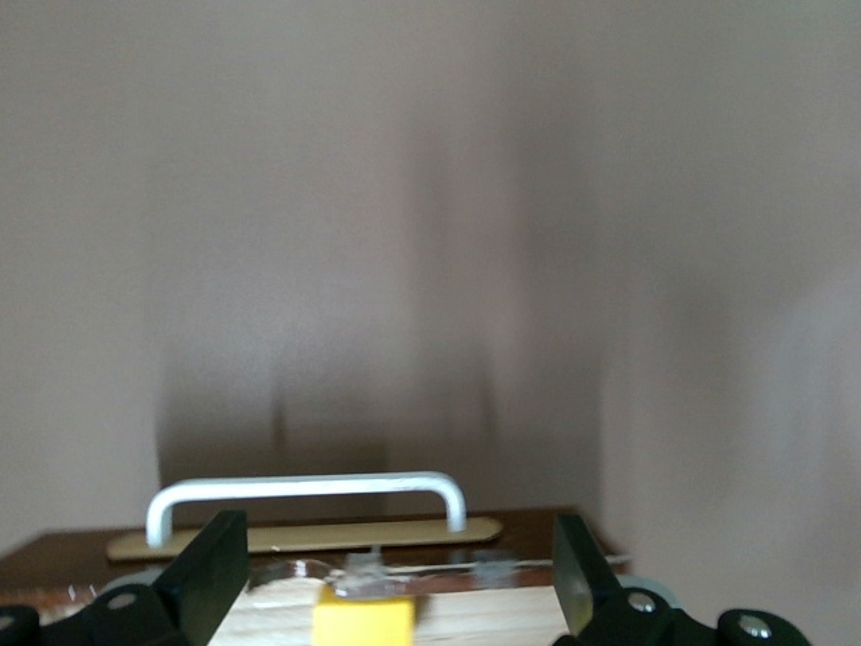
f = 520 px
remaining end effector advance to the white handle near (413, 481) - 12.0 cm.
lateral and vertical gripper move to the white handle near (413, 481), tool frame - Left: 0.1 cm, down: 3.2 cm.
